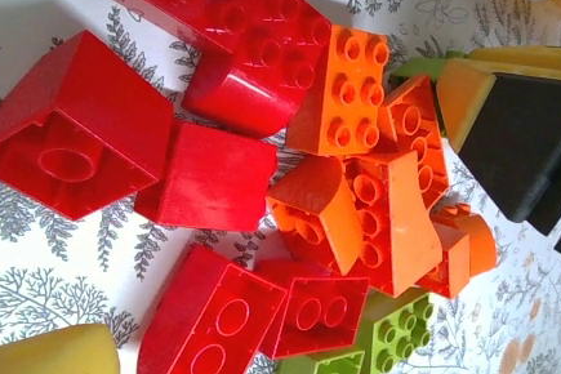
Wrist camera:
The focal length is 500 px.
Q: Sweeping your gaze from the left side of the picture, which of the red lego at (76, 136) or the orange lego at (334, 123) would you notice later?
A: the orange lego
Q: If you numbered the red lego at (76, 136) and the orange lego at (334, 123) from right to left, which would get number 1: the orange lego at (334, 123) or the red lego at (76, 136)?
A: the orange lego
